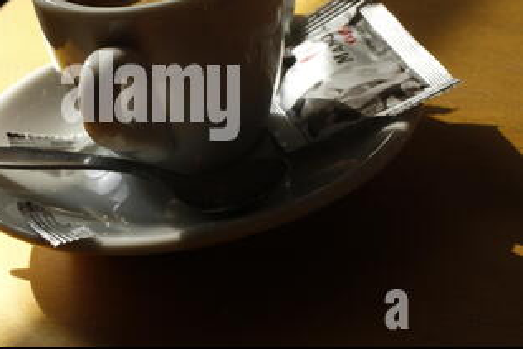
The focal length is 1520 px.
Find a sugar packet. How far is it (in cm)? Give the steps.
Pixel: (351, 70)
Endpoints: (273, 116), (411, 35)
Size in pixels = √((411 - 273)² + (116 - 35)²) = 160 px
Physical size ≈ 4.6 cm
Distance from the camera = focal length · physical size / size in pixels = 1520 · 4.6 / 160 = 43.7 cm
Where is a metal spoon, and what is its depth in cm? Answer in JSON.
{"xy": [186, 187], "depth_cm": 40.9}
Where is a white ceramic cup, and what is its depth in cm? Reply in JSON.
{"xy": [172, 27], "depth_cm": 39.9}
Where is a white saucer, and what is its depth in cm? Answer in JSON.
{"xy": [143, 199], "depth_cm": 42.0}
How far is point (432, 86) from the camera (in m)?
0.411
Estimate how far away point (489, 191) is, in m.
0.403
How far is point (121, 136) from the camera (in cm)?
40.4
